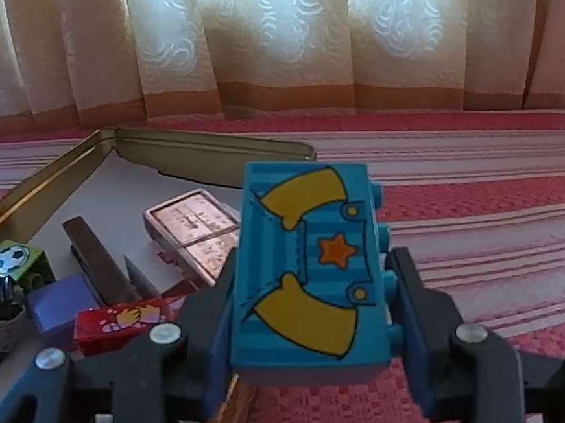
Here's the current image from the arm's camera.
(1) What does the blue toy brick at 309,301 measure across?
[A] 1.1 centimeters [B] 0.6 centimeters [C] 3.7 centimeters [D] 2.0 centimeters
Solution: C
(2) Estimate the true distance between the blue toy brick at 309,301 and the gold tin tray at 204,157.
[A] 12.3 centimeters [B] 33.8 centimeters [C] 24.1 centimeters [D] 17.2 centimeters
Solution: C
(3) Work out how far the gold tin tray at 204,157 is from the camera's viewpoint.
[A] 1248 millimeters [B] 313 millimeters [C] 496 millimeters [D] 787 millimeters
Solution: B
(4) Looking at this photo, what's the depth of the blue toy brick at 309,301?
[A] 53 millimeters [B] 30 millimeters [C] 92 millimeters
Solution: C
